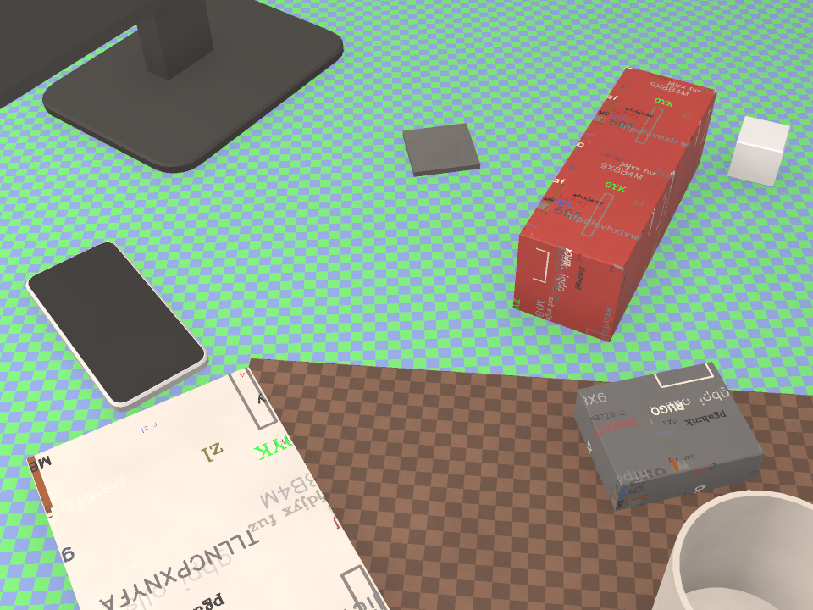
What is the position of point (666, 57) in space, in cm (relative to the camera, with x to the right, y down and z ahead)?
(22.5, -21.4, 89.0)

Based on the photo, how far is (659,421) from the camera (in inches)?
23.38

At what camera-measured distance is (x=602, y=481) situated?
59.8cm

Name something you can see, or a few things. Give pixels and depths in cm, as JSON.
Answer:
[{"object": "box", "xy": [612, 203], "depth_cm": 66.1}, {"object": "tile", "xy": [440, 150], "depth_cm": 80.2}]

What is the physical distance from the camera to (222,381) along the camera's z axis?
0.636 m

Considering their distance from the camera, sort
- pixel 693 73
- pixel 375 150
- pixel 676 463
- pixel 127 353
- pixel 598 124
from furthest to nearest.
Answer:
1. pixel 693 73
2. pixel 375 150
3. pixel 598 124
4. pixel 127 353
5. pixel 676 463

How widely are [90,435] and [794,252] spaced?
0.489 meters

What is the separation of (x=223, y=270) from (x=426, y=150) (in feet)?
0.624

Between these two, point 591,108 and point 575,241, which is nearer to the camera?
point 575,241

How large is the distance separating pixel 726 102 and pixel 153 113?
0.467 meters

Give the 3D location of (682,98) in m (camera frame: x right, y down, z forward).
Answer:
(0.197, -0.147, 0.735)

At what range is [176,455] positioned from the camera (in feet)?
1.968

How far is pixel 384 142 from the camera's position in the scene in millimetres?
817

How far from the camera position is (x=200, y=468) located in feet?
1.946

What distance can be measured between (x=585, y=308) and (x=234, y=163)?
30.8 centimetres

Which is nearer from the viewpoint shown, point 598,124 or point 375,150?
point 598,124

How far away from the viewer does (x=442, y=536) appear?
577 millimetres

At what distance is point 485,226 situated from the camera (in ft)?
2.459
